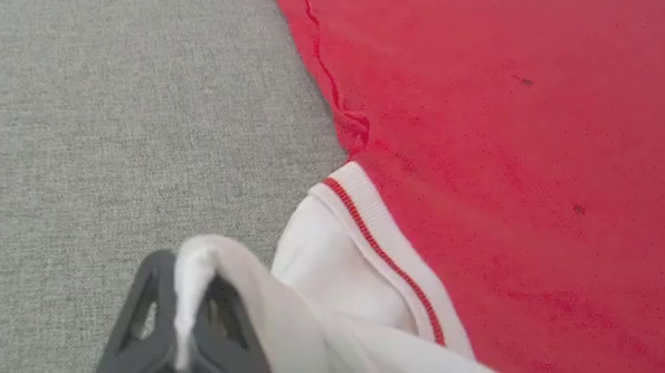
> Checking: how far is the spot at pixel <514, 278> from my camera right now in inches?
Maybe 6.8in.
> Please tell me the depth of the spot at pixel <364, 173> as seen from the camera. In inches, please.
It's 7.3in away.
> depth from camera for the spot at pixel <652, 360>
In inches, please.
About 6.5in from the camera.
